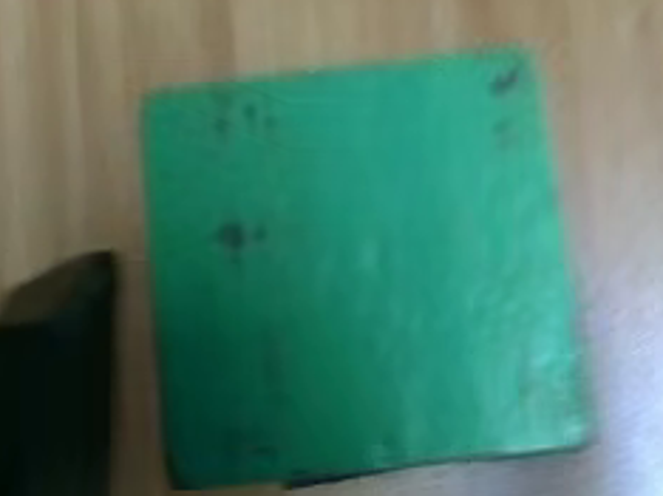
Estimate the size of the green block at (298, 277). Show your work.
Real size ≈ 4.4 cm
Opposite edges: (154, 295), (565, 245)
Size in pixels = √((565 − 154)² + (295 − 245)²) = 414 px
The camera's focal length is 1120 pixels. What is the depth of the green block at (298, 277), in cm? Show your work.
Distance from the camera = focal length × real size / size in pixels = 1120 × 4.4 / 414 = 11.9 cm
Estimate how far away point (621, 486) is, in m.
0.184
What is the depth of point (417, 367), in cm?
11.7
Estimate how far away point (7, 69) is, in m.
0.208
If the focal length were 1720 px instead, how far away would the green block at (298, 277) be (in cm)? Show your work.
Distance from the camera = focal length × real size / size in pixels = 1720 × 4.4 / 414 = 18.3 cm
